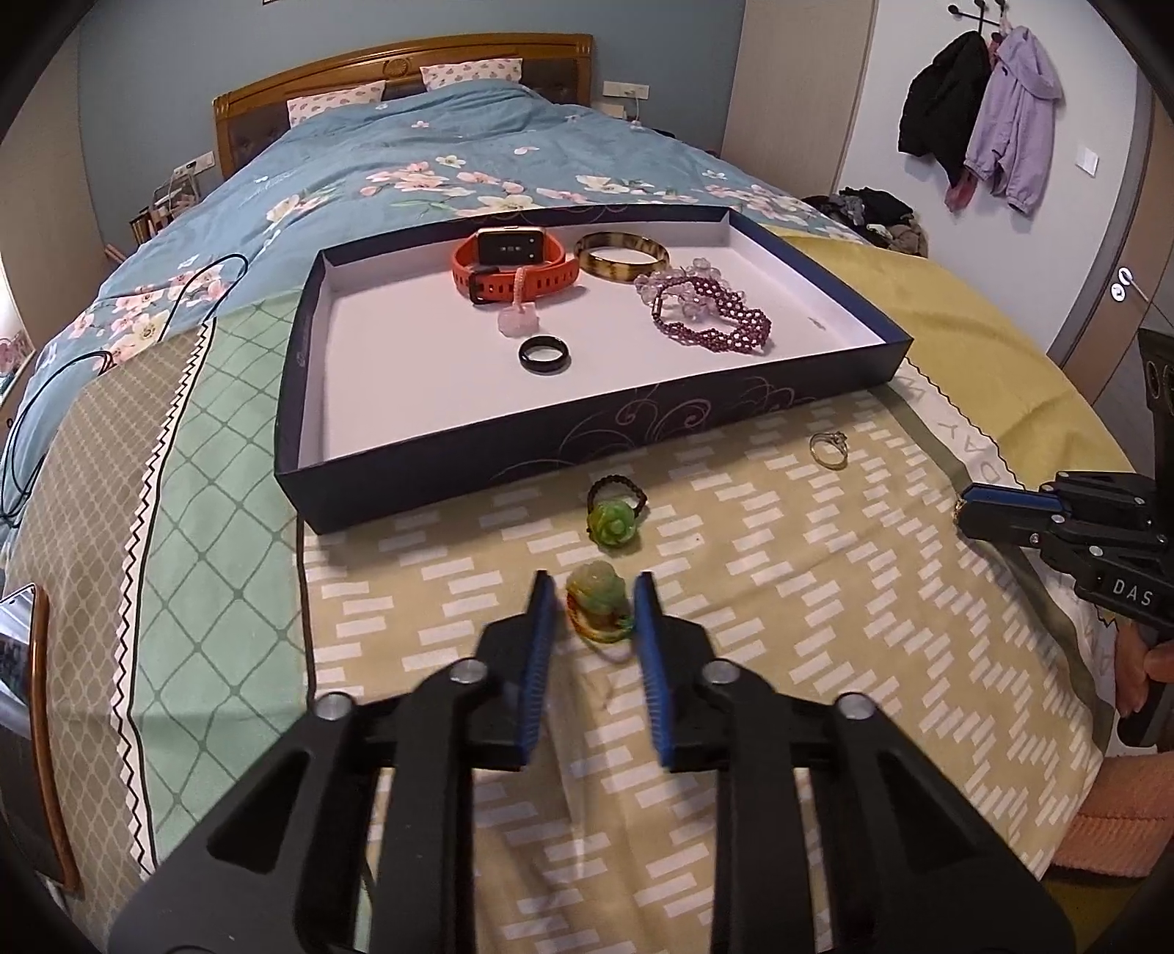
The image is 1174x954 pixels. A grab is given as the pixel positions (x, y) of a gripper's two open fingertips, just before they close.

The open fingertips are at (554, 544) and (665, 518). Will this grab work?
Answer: Yes

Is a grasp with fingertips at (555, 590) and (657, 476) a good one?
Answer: No

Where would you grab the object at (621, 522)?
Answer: [[528, 558], [685, 501]]

